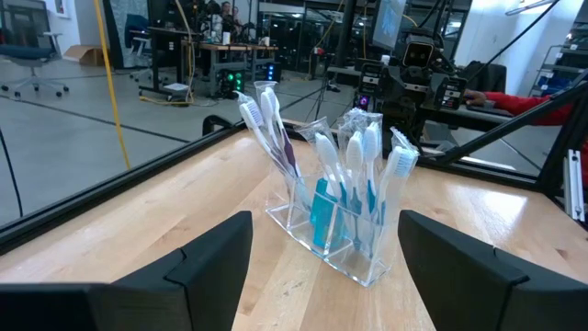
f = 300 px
<question>Estimate the straight-line distance from the gripper tips to the toothbrush at column 372, row 148. No need to be exact.</question>
<answer>0.19 metres</answer>
